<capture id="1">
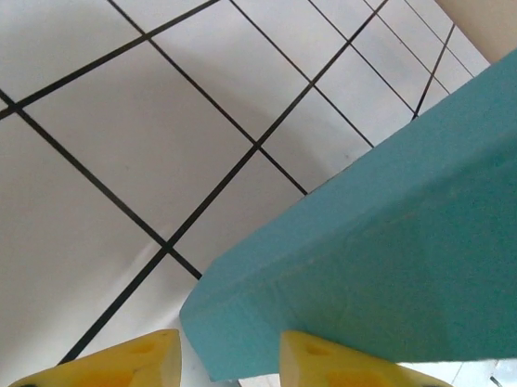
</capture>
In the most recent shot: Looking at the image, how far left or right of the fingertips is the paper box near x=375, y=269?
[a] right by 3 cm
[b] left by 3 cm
a
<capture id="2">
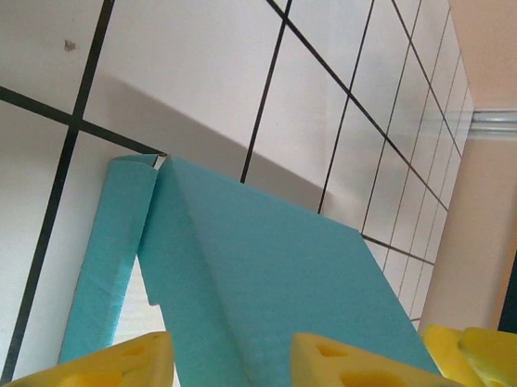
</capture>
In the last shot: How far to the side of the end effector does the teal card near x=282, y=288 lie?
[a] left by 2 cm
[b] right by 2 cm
b
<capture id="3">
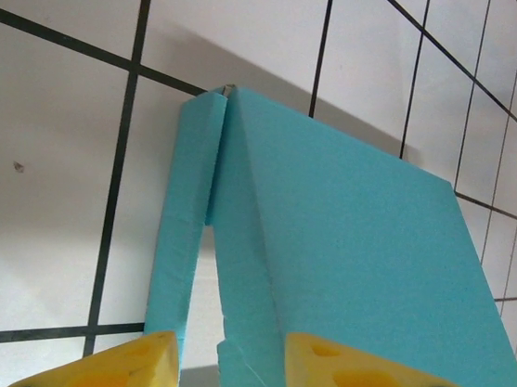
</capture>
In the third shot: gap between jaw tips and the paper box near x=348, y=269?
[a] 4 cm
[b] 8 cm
b
